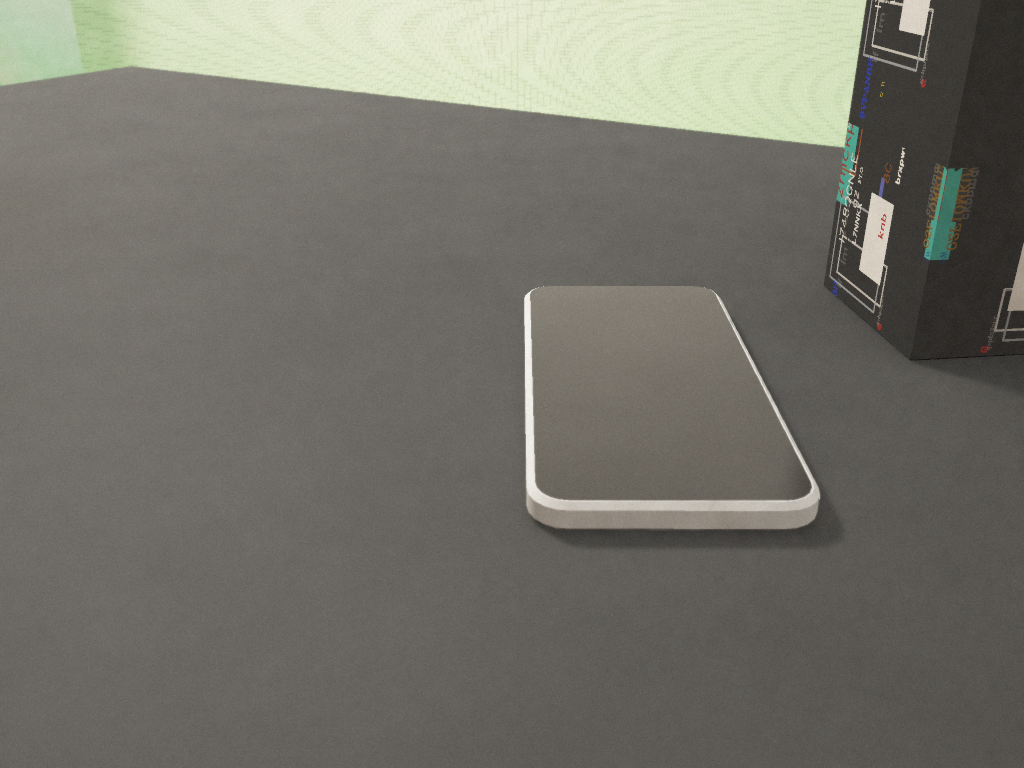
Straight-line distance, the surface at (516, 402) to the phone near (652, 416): 45 mm.
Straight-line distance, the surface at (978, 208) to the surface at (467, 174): 299 mm.
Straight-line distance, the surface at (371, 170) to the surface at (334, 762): 419 mm.
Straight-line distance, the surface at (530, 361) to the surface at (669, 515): 84 mm.
